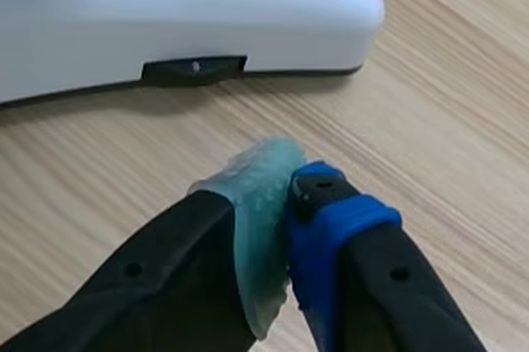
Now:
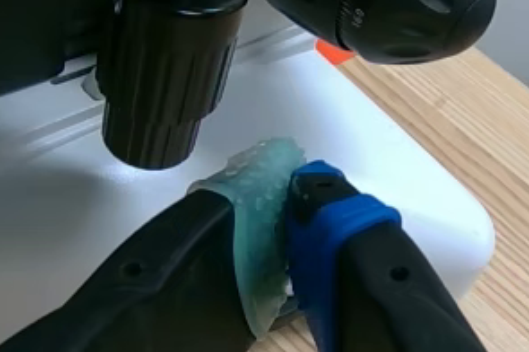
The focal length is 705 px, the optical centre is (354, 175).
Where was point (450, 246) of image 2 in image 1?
[347, 11]
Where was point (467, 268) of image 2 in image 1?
[363, 30]
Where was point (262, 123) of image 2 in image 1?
out of view
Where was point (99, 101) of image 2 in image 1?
out of view
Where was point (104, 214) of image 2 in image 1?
out of view
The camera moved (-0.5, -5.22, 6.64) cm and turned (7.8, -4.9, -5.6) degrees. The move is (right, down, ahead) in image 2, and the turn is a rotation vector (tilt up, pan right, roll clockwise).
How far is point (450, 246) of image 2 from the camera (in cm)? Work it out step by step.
In image 1: (347, 11)
Lens distortion: small
Without the rotation = (347, 11) rotated by (-7.8, 4.9, 5.6) degrees = (418, 112)
Disparity in y = 112 - 246 = -134 px
Pixels from centre = 112 - 175 = -63 px
Depth = (focal length · move down - pixels from centre · move ahead) / disparity = (705 · (-5.22) - (-63) · 6.64) / (-134) = (-3680.1 - (-418.32)) / (-134) = -3261.78 / (-134) = 24.3 cm
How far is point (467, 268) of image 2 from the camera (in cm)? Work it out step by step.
In image 1: (363, 30)
Lens distortion: small
Without the rotation = (363, 30) rotated by (-7.8, 4.9, 5.6) degrees = (432, 132)
Disparity in y = 132 - 268 = -136 px
Pixels from centre = 132 - 175 = -43 px
Depth = (focal length · move down - pixels from centre · move ahead) / disparity = (705 · (-5.22) - (-43) · 6.64) / (-136) = (-3680.1 - (-285.52)) / (-136) = -3394.58 / (-136) = 25.0 cm
